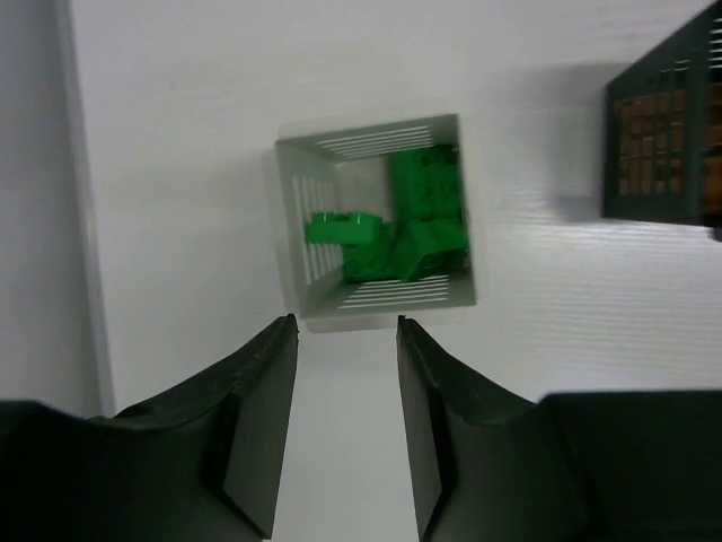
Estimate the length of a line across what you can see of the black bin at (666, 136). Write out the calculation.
True span ≈ 7.2 cm
Opposite edges: (661, 43), (661, 221)
Span in pixels = 221 − 43 = 178 px
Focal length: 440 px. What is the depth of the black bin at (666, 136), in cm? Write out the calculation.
Depth = focal length × true span ÷ span in pixels = 440 × 7.2 ÷ 178 = 17.8 cm
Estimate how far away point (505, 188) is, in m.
0.265
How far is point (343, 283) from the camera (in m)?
0.254
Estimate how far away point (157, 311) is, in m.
0.320
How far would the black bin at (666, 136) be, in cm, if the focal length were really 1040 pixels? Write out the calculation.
Depth = focal length × true span ÷ span in pixels = 1040 × 7.2 ÷ 178 = 42.1 cm
